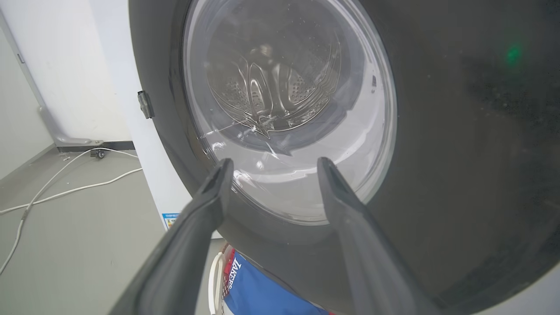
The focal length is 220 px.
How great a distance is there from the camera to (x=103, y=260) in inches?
23.40

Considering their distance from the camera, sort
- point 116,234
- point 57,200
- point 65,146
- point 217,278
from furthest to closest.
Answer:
point 65,146
point 57,200
point 116,234
point 217,278

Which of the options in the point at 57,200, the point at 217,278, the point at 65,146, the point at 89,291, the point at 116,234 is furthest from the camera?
the point at 65,146

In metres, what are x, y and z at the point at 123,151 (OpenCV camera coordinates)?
(-0.795, -0.006, 1.085)

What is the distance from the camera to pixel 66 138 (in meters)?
1.00

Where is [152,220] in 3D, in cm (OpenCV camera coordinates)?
(-42.8, 23.3, 72.1)

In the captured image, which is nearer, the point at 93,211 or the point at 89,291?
the point at 89,291

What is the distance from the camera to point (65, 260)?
0.59 metres

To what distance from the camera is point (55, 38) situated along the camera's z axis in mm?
794

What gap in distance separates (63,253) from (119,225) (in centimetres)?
15.8

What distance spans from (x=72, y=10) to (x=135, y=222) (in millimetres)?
828

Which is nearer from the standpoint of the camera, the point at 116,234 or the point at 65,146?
the point at 116,234

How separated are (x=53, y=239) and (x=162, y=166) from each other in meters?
0.54

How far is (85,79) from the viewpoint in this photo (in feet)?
2.92

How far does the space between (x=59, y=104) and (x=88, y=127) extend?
5.70 inches

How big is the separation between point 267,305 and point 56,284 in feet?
1.90

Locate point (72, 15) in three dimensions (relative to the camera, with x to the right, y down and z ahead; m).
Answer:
(-0.781, -0.523, 0.764)

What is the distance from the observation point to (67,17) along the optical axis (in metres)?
0.76

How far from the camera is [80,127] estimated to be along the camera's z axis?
99.9cm

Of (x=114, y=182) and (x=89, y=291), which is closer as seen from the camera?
(x=89, y=291)

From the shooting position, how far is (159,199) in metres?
0.53

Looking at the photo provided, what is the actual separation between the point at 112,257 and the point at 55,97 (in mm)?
820

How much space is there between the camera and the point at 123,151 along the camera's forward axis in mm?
1077
